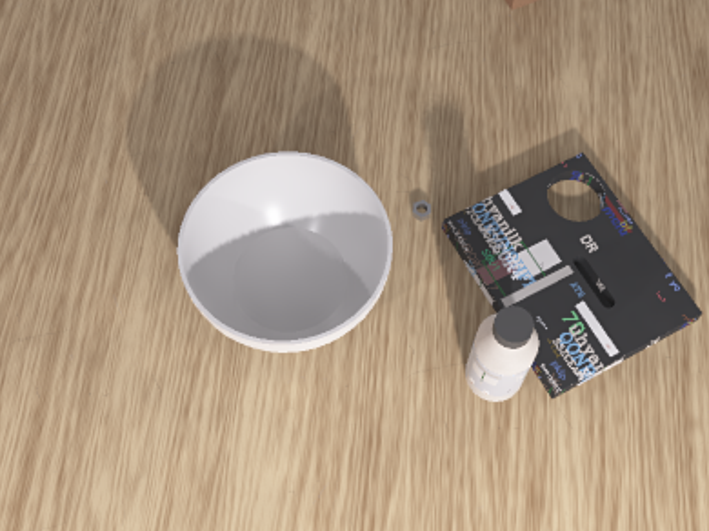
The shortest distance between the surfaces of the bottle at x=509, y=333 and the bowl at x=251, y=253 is 8.4cm.
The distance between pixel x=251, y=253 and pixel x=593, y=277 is 30.7cm.
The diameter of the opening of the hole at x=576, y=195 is 5.4cm.
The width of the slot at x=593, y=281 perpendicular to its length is 1.2cm.
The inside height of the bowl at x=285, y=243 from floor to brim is 7.0cm.
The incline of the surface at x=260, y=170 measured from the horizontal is 81 degrees.
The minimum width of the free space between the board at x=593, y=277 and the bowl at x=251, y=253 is 6.9cm.
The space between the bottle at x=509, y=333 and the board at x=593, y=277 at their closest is 0.7cm.
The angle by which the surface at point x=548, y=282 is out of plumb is 90 degrees.
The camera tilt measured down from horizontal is 65 degrees.
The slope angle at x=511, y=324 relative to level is 0 degrees.
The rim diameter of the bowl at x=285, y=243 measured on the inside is 17.1cm.
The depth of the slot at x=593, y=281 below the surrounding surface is 1.3cm.
